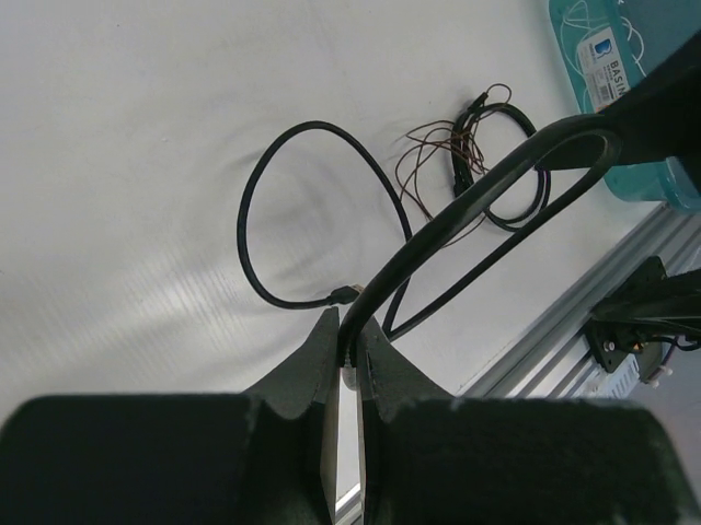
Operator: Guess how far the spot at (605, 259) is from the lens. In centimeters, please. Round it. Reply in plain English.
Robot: I'd say 55 cm.
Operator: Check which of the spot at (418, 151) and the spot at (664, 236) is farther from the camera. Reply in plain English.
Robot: The spot at (664, 236) is further away.
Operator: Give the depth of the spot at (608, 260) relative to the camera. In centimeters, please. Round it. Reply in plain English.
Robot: Its depth is about 55 cm.
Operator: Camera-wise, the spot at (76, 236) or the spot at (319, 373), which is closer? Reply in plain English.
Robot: Going with the spot at (319, 373).
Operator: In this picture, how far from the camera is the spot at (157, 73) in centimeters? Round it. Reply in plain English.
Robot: 31 cm from the camera.
